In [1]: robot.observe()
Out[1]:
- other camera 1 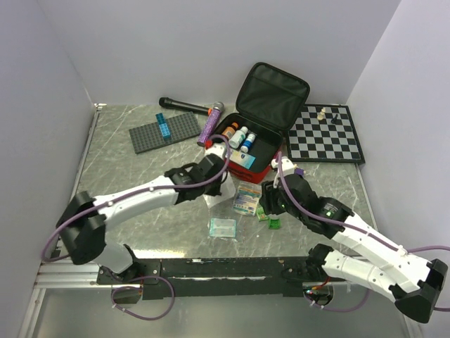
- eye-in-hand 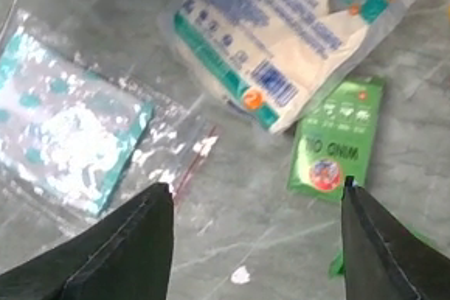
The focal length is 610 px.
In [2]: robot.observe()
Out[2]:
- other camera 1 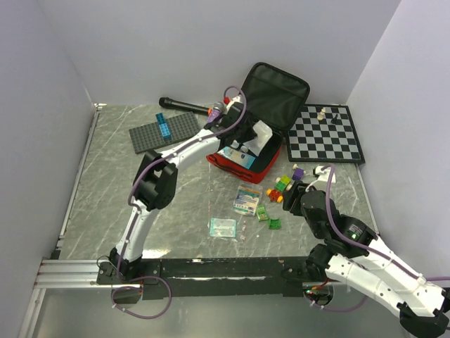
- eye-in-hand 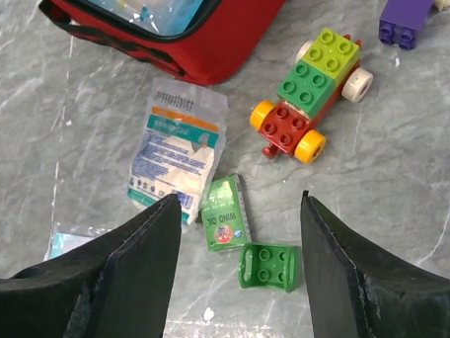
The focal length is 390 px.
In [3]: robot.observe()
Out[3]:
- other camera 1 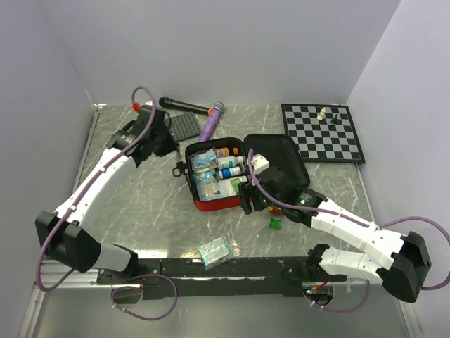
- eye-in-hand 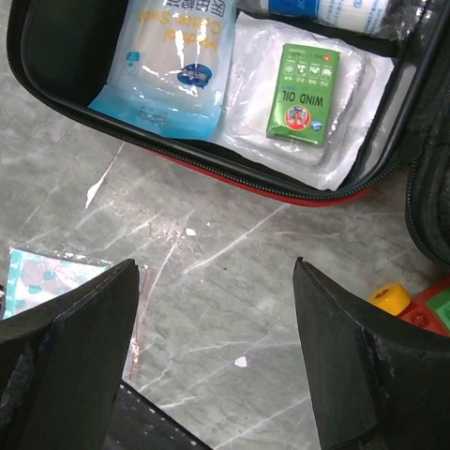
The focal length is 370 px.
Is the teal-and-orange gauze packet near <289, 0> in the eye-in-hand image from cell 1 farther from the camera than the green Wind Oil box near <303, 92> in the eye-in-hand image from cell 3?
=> Yes.
